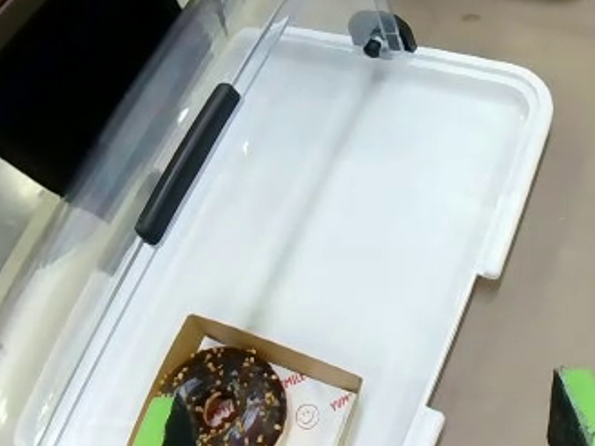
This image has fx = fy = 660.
> How far away from the viewer does the chocolate donut @ (x=225, y=408) sit? Roughly is fine.
437 millimeters
> How far away from the viewer does the spot at pixel (x=412, y=147) sit? Roughly is fine.
518 millimeters
> How far away from the viewer does the spot at pixel (x=122, y=287) sit? Roughly is fine.
340 millimeters
> How far away from the viewer does the spot at pixel (x=474, y=140) sit? Roughly is fine.
504 millimeters
> How far away from the viewer does the spot at pixel (x=369, y=100) sit? Roughly is fine.
551 millimeters
> How far away from the viewer does the spot at pixel (x=6, y=198) sit? Roughly is fine.
1913 millimeters
> i need the depth for the spot at pixel (x=87, y=430)
Roughly is fine.
492 millimeters
